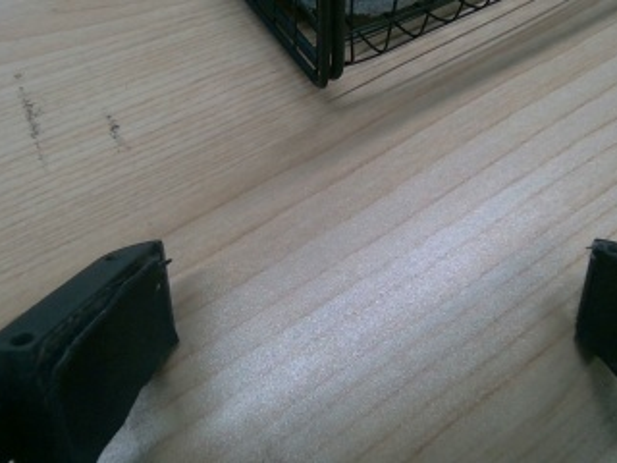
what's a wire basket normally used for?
holding and storing things
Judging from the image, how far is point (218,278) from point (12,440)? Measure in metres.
0.056
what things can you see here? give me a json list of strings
["black wire basket", "light wood surface", "dark gripper fingers", "dark scuff marks"]
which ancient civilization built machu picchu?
the inca
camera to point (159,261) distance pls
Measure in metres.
0.082
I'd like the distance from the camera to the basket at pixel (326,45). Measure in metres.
0.112
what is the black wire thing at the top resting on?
a light wooden surface
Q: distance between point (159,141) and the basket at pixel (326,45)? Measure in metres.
0.058
